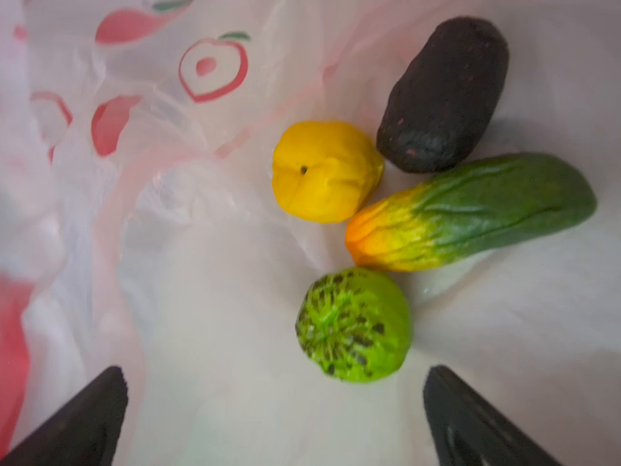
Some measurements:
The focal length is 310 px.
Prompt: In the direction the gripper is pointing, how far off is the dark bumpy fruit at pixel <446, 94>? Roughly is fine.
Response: 4 inches

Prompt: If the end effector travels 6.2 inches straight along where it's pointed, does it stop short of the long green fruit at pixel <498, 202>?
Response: No

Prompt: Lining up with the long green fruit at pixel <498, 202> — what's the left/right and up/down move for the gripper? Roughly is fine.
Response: 4 inches to the right, 1 inch up

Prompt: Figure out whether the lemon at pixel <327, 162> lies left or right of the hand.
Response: Right

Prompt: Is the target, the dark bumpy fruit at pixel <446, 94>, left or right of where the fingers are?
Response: Right

